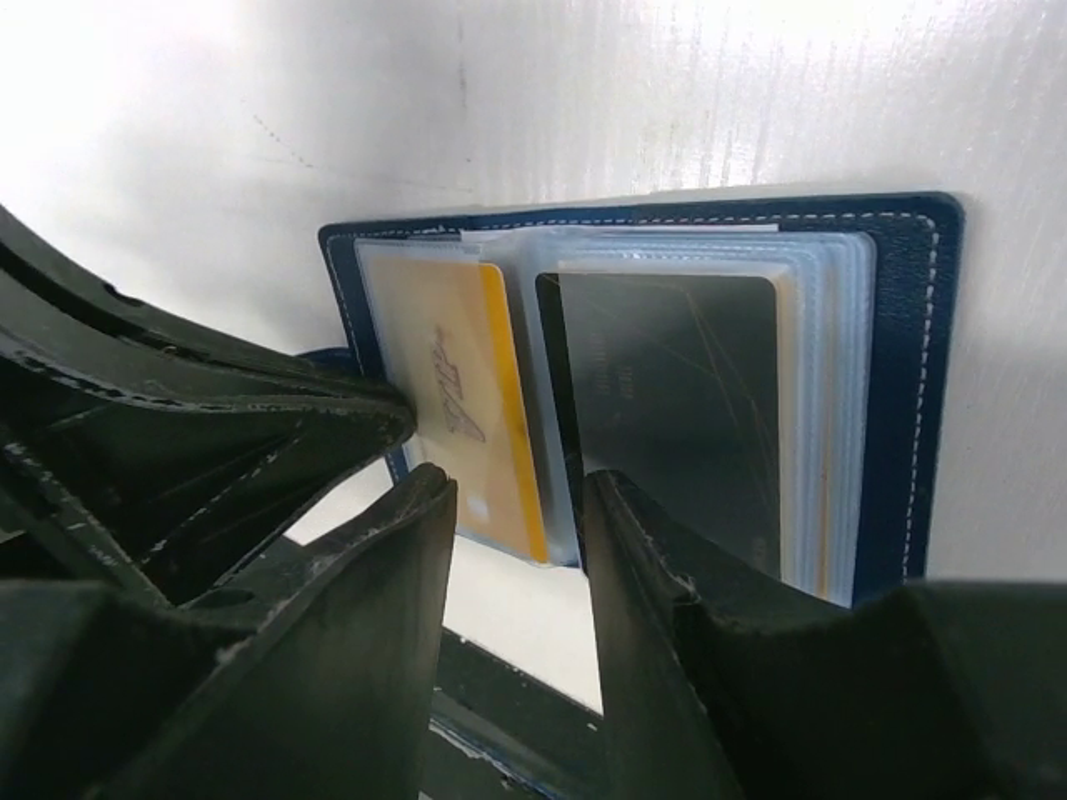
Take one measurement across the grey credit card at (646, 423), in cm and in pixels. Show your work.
Physical span ~ 5.1 cm
Endpoints: (561, 425), (778, 422)
Apparent span = sqrt((778 - 561)**2 + (425 - 422)**2) = 217 px
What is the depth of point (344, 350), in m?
0.213
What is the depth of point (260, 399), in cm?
15.8
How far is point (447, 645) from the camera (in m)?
0.262
